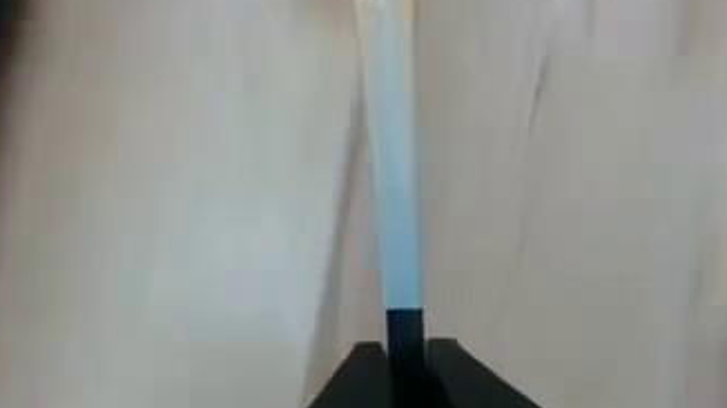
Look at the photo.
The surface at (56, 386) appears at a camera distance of 181mm.
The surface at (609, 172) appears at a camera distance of 184mm.
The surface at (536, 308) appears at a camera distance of 180mm.
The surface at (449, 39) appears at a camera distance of 191mm.
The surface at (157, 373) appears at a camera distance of 181mm.
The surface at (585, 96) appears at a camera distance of 187mm.
